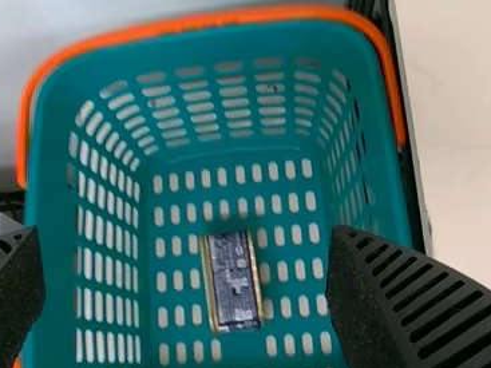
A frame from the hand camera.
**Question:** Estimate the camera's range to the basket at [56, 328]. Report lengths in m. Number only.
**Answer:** 0.382

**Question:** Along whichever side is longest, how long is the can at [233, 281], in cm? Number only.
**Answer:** 9.2

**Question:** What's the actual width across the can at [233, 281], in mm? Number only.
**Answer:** 50

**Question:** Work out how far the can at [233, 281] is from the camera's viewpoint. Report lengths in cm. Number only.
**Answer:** 49.0

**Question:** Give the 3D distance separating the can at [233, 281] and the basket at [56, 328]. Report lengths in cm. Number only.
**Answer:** 17.4

